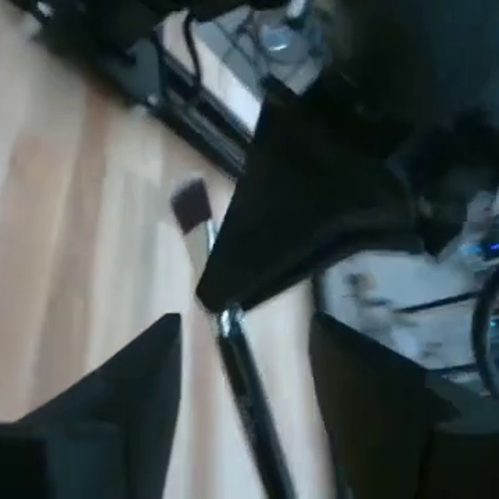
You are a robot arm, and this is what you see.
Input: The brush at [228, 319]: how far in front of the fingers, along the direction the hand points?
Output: Roughly 36 mm
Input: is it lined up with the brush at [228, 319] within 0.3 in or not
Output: Nope
